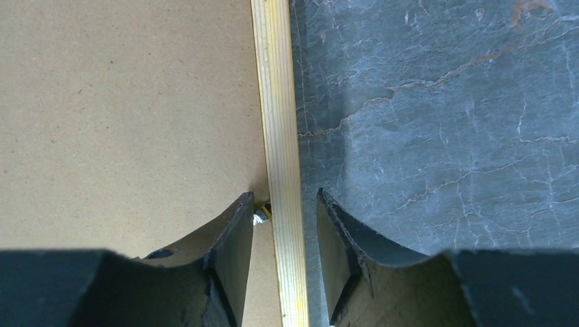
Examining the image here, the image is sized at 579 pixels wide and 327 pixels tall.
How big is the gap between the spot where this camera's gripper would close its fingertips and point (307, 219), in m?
0.026

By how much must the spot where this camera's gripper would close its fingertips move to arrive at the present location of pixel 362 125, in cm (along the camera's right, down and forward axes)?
(4.0, -3.7, 0.1)

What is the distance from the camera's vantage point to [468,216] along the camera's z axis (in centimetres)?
16.4

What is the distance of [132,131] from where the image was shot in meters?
0.148

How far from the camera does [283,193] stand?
14.6 cm

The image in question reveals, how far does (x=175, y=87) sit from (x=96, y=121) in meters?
0.045

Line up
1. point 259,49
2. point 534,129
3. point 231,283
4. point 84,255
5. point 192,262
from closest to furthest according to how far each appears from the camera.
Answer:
1. point 84,255
2. point 192,262
3. point 231,283
4. point 259,49
5. point 534,129

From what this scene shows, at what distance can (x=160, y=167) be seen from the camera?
153 mm

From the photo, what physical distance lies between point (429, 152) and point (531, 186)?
6.1 centimetres

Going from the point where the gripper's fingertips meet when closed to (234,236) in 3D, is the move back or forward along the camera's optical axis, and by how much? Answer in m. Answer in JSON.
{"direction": "back", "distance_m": 0.059}

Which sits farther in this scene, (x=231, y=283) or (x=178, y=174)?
(x=178, y=174)

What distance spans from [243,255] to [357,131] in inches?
3.34

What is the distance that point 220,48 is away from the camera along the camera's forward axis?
13.7 cm

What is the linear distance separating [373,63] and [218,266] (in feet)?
0.387

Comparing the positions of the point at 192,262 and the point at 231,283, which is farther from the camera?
the point at 231,283

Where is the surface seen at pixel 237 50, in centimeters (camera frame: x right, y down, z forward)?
(-2.4, -5.3, 13.7)

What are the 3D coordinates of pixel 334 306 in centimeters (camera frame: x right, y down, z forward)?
(1.4, 4.3, 8.9)

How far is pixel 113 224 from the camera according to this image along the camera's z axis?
0.163m

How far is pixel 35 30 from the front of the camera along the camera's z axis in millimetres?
135

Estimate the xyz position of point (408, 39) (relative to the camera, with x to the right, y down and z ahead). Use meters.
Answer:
(0.057, -0.059, 0.139)

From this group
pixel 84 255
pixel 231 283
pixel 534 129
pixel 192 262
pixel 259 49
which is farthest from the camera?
pixel 534 129

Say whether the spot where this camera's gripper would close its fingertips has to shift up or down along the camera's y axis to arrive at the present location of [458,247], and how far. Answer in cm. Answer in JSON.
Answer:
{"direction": "down", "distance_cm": 3.1}

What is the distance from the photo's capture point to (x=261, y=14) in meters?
0.125

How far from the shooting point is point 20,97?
0.144 m

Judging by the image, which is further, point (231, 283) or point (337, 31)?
point (337, 31)

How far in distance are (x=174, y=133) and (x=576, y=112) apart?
201mm

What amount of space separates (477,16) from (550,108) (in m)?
0.060
